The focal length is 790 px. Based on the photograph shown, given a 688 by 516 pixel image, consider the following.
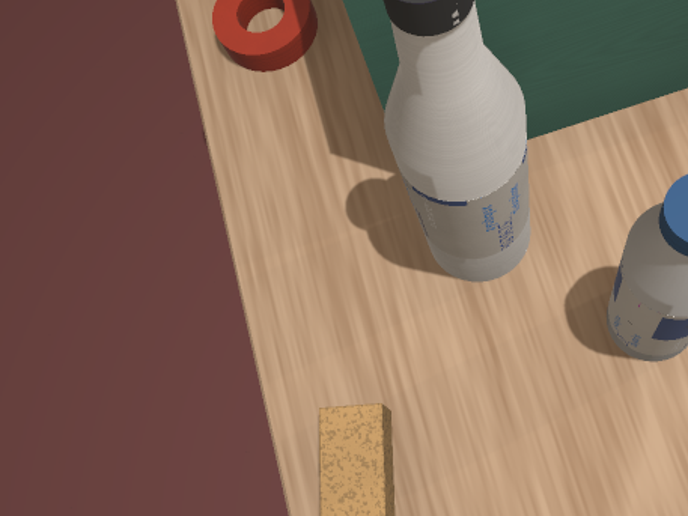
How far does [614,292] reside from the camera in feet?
1.234

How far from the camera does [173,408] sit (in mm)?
1183

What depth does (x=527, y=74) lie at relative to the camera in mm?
410

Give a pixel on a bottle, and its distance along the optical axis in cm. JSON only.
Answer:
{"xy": [453, 109], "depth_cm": 29.8}

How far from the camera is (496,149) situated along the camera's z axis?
31.8 centimetres

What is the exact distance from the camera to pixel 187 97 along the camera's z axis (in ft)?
4.475

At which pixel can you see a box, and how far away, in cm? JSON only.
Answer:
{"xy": [356, 479], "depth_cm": 40.2}

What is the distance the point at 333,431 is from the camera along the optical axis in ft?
1.356

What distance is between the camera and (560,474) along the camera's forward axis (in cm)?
40.5
